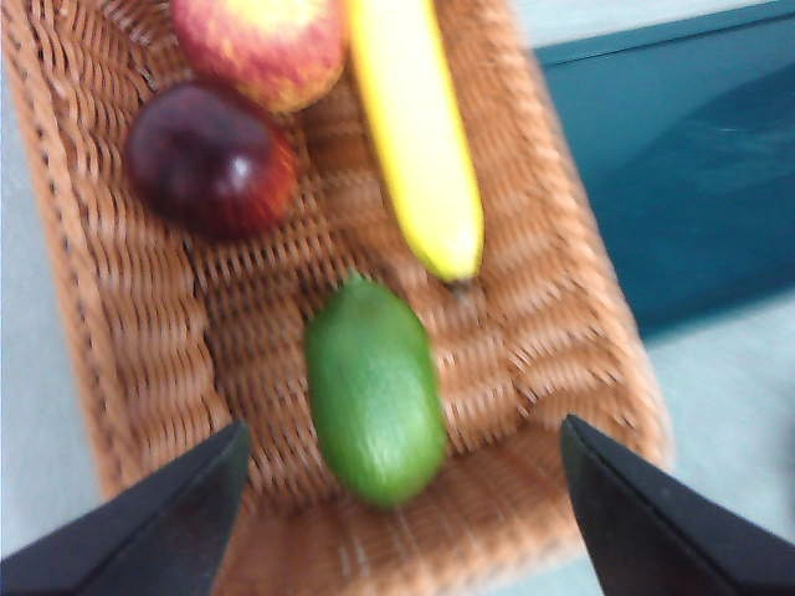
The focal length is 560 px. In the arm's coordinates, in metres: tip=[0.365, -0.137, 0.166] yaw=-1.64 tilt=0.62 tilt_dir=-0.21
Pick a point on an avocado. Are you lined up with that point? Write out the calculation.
Avocado: pixel (374, 394)
Spot straight below the gripper: (387, 437)
Error right in the image ≈ -0.004 m
Error up in the image ≈ 0.015 m
Image right, in the arm's axes = (cos(yaw), sin(yaw)) = (cos(-1.64), sin(-1.64)) = (-0.069, -0.998)
Image up, in the arm's axes = (-sin(yaw), cos(yaw)) = (0.998, -0.069)
Move = error right * image right + error up * image up = -0.004 * (-0.069, -0.998) + 0.015 * (0.998, -0.069) = (0.015, 0.003) m
New position = tip + move = (0.365, -0.137) + (0.015, 0.003) = (0.380, -0.134) m
Distance to move = sqrt(0.015^2 + 0.003^2) = 0.015 m
Lined up (within 0.02 m)? 0.015 < 0.02, so yes
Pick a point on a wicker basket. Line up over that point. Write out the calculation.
Wicker basket: pixel (536, 311)
Spot straight below the gripper: (387, 437)
Error right in the image ≈ 0.066 m
Error up in the image ≈ 0.054 m
Image right, in the arm's axes = (cos(yaw), sin(yaw)) = (cos(-1.64), sin(-1.64)) = (-0.069, -0.998)
Image up, in the arm's axes = (-sin(yaw), cos(yaw)) = (0.998, -0.069)
Move = error right * image right + error up * image up = 0.066 * (-0.069, -0.998) + 0.054 * (0.998, -0.069) = (0.049, -0.070) m
New position = tip + move = (0.365, -0.137) + (0.049, -0.070) = (0.414, -0.207) m
Distance to move = sqrt(0.049^2 + (-0.070)^2) = 0.085 m
Lined up to begin with (within 0.02 m)? 0.085 >= 0.02, so no
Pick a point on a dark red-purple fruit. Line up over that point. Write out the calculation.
Dark red-purple fruit: pixel (215, 157)
Spot straight below the gripper: (387, 437)
Error right in the image ≈ -0.063 m
Error up in the image ≈ 0.099 m
Image right, in the arm's axes = (cos(yaw), sin(yaw)) = (cos(-1.64), sin(-1.64)) = (-0.069, -0.998)
Image up, in the arm's axes = (-sin(yaw), cos(yaw)) = (0.998, -0.069)
Move = error right * image right + error up * image up = -0.063 * (-0.069, -0.998) + 0.099 * (0.998, -0.069) = (0.103, 0.056) m
New position = tip + move = (0.365, -0.137) + (0.103, 0.056) = (0.468, -0.081) m
Distance to move = sqrt(0.103^2 + 0.056^2) = 0.117 m
Lined up to begin with (within 0.02 m)? 0.117 >= 0.02, so no
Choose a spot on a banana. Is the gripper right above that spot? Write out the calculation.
Banana: pixel (413, 130)
Spot straight below the gripper: (387, 437)
Error right in the image ≈ 0.010 m
Error up in the image ≈ 0.125 m
Image right, in the arm's axes = (cos(yaw), sin(yaw)) = (cos(-1.64), sin(-1.64)) = (-0.069, -0.998)
Image up, in the arm's axes = (-sin(yaw), cos(yaw)) = (0.998, -0.069)
Move = error right * image right + error up * image up = 0.010 * (-0.069, -0.998) + 0.125 * (0.998, -0.069) = (0.124, -0.019) m
New position = tip + move = (0.365, -0.137) + (0.124, -0.019) = (0.489, -0.156) m
Distance to move = sqrt(0.124^2 + (-0.019)^2) = 0.125 m
Lined up (within 0.02 m)? 0.125 >= 0.02, so no
